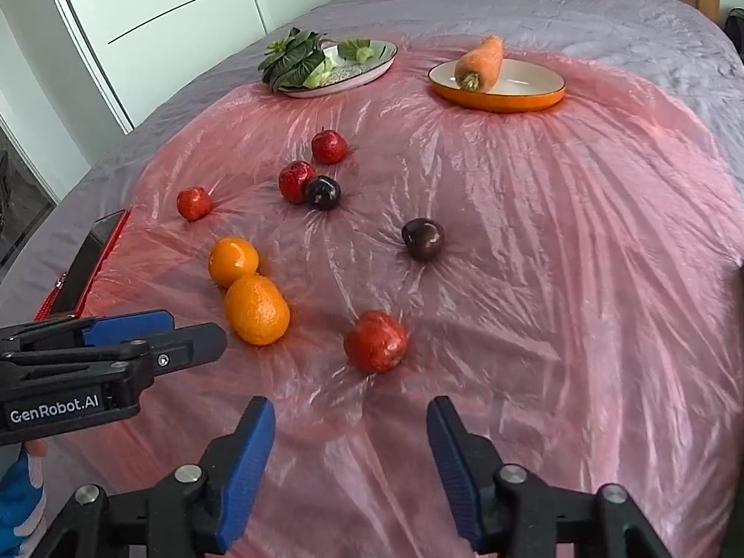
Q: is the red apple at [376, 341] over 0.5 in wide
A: Yes.
